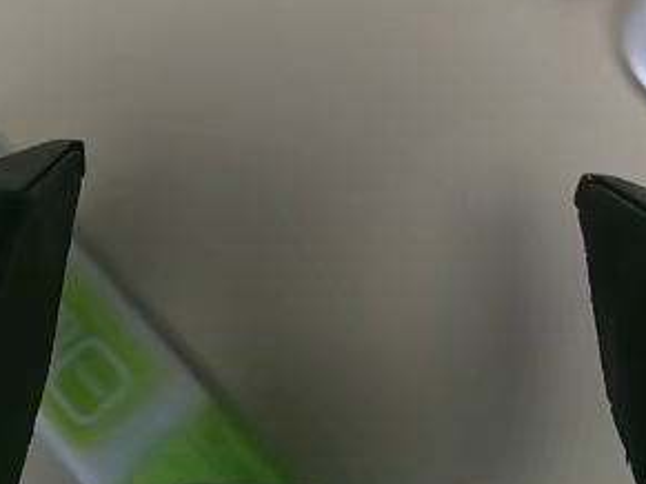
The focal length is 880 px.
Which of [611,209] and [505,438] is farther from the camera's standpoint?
[505,438]

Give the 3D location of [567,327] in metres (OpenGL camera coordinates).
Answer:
(0.043, -0.015, -0.161)

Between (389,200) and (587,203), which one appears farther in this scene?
(389,200)

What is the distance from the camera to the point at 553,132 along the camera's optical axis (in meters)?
0.168

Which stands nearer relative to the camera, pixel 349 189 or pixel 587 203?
pixel 587 203

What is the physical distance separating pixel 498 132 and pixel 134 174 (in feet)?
0.232

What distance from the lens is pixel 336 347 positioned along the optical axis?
0.162 meters

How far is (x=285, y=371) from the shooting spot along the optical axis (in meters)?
0.161

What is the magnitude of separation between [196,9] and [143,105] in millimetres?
23

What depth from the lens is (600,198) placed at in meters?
0.117

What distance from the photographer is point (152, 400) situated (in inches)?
5.79

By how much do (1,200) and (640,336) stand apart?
0.075 m

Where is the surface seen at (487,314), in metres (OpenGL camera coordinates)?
(0.029, -0.013, -0.162)

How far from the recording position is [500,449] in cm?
15.7

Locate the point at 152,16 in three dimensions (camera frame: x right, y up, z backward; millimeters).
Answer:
(-35, 47, -177)

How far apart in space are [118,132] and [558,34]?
0.291 ft

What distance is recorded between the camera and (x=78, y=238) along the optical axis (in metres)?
0.168

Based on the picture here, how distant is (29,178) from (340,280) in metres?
0.073

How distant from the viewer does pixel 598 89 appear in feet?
0.555

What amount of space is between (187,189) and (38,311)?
0.225ft

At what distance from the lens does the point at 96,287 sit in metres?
0.155
